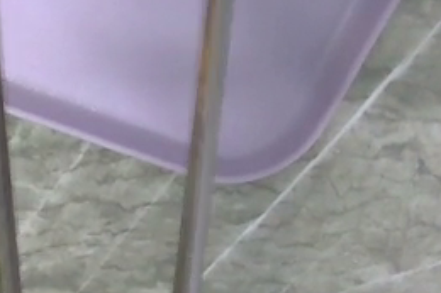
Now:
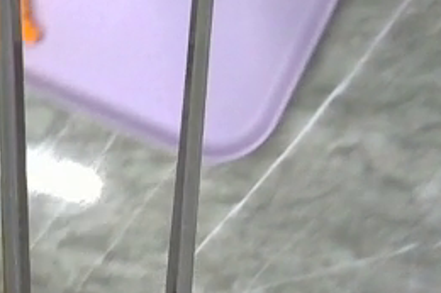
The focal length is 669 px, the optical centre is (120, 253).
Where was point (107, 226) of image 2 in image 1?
[78, 260]
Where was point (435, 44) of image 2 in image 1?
out of view
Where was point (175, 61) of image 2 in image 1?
[177, 40]
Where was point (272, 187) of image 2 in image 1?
[299, 198]
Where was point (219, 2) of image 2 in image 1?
out of view
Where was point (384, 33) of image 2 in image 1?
out of view
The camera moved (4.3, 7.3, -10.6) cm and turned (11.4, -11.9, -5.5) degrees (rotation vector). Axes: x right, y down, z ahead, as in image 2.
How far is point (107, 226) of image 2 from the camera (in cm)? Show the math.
In image 1: (78, 260)
Lens distortion: small
Without the rotation = (78, 260) rotated by (-11.4, 11.9, 5.5) degrees = (211, 399)
Disparity in y = 399 - 226 = 173 px
Pixels from centre = 399 - 253 = 146 px
Depth = (focal length · move down - pixels from centre · move ahead) / disparity = (669 · 7.3 - 146 · (-10.6)) / 173 = (4883.7 - (-1547.6)) / 173 = 6431.3 / 173 = 37.2 cm
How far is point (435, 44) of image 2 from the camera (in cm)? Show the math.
In image 1: out of view, so can't triangulate
Estimated depth ≈ 31.0 cm
